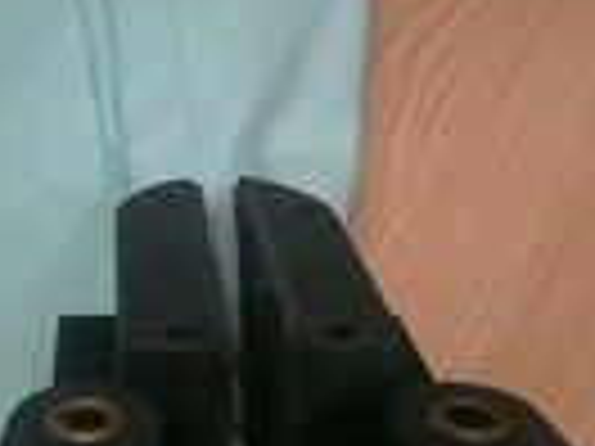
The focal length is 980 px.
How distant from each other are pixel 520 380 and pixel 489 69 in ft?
0.206

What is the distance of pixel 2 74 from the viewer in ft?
0.537

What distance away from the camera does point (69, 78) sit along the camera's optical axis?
166 millimetres

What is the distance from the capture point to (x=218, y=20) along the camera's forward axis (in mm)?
171

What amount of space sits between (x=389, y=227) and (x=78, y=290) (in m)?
0.056

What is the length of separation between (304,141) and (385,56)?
35mm

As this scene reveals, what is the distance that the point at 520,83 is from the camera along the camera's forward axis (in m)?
0.195

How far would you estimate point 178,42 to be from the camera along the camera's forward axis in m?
0.168

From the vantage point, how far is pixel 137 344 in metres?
0.079

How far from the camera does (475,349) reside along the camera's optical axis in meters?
0.164

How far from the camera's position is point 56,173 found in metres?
0.159

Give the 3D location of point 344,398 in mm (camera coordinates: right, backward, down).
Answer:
(3, -79, 14)

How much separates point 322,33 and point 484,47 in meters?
0.038

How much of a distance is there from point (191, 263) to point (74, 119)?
79mm

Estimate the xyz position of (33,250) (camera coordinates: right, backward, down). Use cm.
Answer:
(-4.2, -15.0, 0.4)

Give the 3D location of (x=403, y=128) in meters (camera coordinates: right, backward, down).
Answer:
(0.018, -0.184, -0.017)

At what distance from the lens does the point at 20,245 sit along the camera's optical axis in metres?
0.151

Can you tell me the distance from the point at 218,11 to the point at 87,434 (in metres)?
0.115
